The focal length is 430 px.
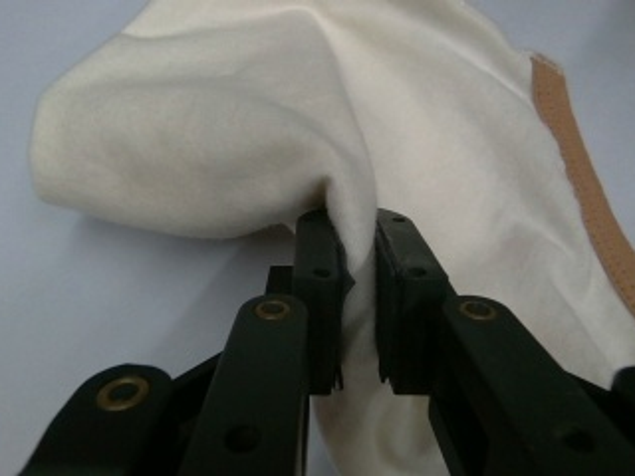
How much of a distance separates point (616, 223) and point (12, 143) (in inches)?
8.00

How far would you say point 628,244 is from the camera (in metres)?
0.140

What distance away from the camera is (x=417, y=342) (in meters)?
0.082

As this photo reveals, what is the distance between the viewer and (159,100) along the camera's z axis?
0.109 meters

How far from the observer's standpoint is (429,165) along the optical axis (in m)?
0.146

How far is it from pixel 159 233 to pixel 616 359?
0.458 ft

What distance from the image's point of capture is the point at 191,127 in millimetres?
106

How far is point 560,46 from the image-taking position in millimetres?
166

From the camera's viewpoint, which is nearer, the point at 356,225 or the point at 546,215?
the point at 356,225

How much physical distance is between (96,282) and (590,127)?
0.179 m

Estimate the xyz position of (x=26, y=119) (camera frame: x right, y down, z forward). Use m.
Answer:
(-0.097, -0.040, 0.144)

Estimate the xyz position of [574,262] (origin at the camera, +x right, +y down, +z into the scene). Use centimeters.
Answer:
(8.0, 0.8, 13.3)

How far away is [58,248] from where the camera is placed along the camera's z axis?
133mm

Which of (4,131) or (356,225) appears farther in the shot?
(4,131)

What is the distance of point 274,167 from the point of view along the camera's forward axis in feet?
0.354

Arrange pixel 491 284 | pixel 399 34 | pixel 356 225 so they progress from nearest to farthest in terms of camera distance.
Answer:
pixel 356 225
pixel 491 284
pixel 399 34

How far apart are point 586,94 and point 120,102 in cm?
16.2

